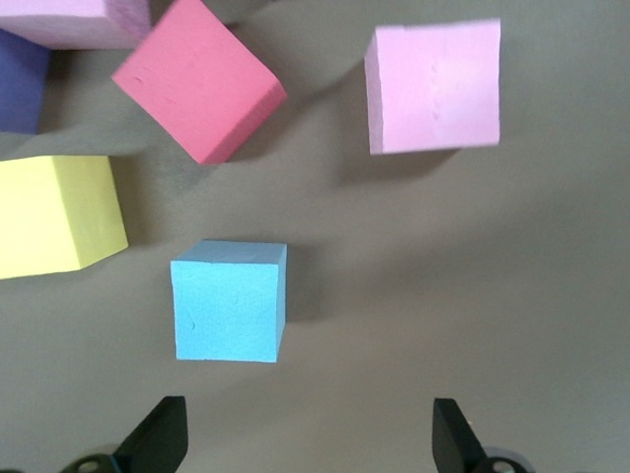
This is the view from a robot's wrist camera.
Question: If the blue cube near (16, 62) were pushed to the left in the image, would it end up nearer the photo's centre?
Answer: no

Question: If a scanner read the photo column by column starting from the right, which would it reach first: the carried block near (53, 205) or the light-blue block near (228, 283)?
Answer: the light-blue block

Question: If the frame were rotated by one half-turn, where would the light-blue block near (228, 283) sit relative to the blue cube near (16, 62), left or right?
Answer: left

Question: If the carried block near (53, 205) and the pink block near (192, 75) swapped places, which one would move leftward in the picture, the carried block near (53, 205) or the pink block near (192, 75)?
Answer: the pink block

